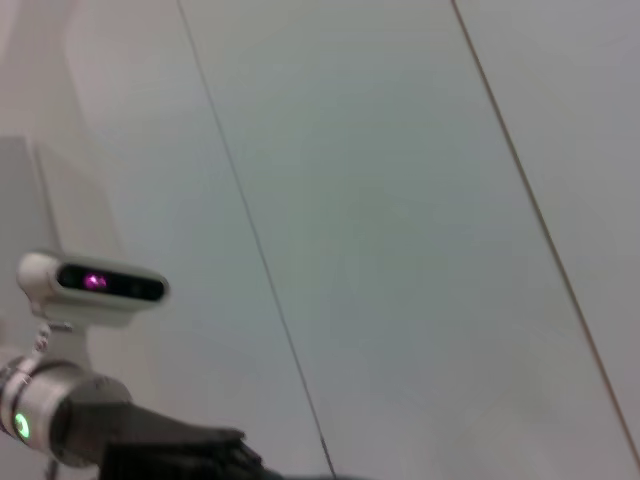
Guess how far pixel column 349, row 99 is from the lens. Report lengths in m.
0.637
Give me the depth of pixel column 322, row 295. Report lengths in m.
0.702
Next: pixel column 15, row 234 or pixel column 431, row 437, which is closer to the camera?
pixel column 431, row 437
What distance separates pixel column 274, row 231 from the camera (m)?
0.751
